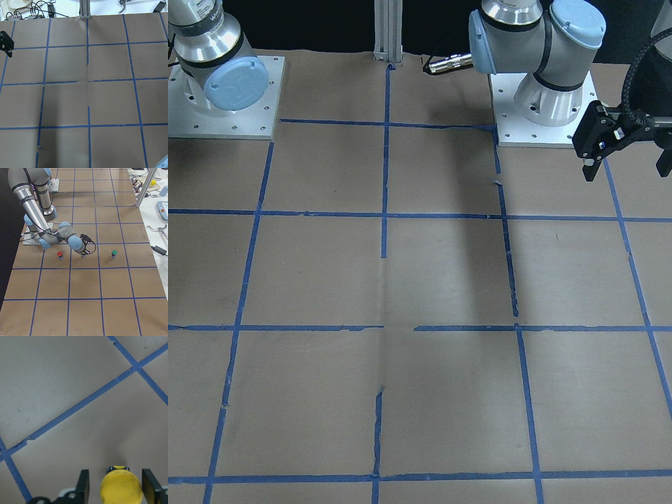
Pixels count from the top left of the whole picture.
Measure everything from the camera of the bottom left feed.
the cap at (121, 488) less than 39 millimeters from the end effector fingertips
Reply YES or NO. YES
